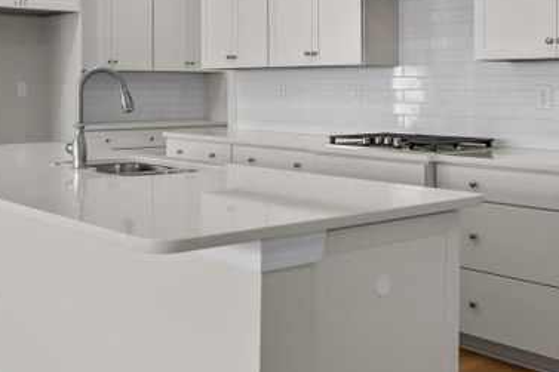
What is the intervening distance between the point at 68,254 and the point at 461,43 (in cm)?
249

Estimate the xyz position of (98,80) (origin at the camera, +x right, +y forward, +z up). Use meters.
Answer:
(-1.49, 6.69, 0.87)

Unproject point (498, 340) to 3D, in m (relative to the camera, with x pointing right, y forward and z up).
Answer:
(0.93, 3.56, -0.65)

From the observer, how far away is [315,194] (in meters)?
2.33

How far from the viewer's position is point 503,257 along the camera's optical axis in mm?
3497

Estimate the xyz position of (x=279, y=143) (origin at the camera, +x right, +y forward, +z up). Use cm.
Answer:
(0, 467, 25)

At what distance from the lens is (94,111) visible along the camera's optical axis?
6.74 metres

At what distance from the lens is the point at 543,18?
11.6 feet

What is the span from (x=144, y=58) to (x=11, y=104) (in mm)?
1111

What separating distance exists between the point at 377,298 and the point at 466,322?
1.69 m

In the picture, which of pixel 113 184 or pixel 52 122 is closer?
pixel 113 184

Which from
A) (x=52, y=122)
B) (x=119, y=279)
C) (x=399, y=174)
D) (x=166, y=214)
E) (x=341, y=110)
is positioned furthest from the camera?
(x=52, y=122)

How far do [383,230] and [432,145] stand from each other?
1.89m

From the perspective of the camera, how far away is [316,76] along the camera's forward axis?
5.14 metres

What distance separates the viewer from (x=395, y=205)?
2.12 meters

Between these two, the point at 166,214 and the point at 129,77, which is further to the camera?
the point at 129,77

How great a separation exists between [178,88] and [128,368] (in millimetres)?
5061

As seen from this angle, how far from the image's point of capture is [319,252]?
1955 millimetres

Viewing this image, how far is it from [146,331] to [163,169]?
1.06m

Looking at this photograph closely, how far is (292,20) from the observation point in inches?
192

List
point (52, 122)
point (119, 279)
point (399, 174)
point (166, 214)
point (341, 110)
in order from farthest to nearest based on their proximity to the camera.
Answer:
1. point (52, 122)
2. point (341, 110)
3. point (399, 174)
4. point (119, 279)
5. point (166, 214)

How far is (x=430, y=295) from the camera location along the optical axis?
2284mm

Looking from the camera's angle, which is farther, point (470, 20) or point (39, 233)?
point (470, 20)
